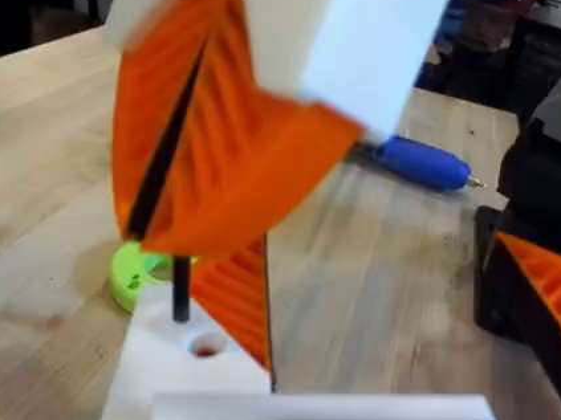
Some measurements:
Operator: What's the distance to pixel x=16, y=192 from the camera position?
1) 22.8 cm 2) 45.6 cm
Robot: 2
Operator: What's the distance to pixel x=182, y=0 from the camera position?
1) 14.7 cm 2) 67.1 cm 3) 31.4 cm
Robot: 1
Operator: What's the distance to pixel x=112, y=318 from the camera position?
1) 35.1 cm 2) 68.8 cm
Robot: 1
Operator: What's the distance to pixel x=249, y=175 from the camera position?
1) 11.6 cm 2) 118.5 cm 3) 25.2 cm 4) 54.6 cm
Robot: 1
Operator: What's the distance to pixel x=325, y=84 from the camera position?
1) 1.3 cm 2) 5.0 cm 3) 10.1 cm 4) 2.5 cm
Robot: 3
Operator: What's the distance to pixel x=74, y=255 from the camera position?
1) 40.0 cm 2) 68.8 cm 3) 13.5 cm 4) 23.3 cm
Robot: 1
